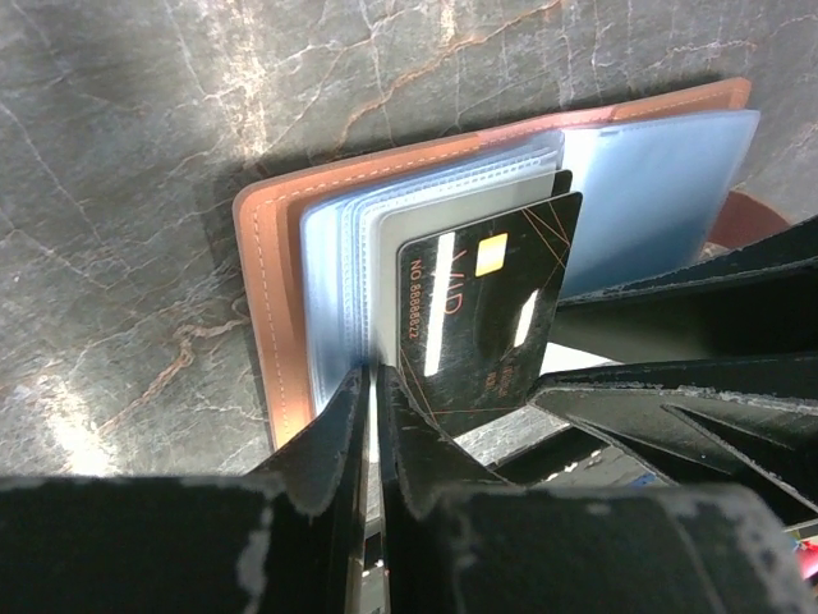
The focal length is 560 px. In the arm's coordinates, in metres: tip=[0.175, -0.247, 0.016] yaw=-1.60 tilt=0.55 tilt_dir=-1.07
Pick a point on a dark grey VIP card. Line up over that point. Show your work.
Dark grey VIP card: at (481, 271)
Where the gripper would land: (356, 357)
Error right in the picture ≈ 0.029 m
Error up in the picture ≈ 0.027 m
Picture right, in the arm's axes = (cos(yaw), sin(yaw)) = (cos(-1.60), sin(-1.60)) = (-0.029, -1.000)
Picture up, in the arm's axes = (-sin(yaw), cos(yaw)) = (1.000, -0.029)
Move = error right × picture right + error up × picture up = 0.029 × (-0.029, -1.000) + 0.027 × (1.000, -0.029) = (0.026, -0.030) m
Goal = tip + move = (0.175, -0.247) + (0.026, -0.030) = (0.201, -0.277) m
Distance to move = √(0.026² + (-0.030)²) = 0.040 m
Lined up already (within 0.02 m)? 0.040 ≥ 0.02, so no
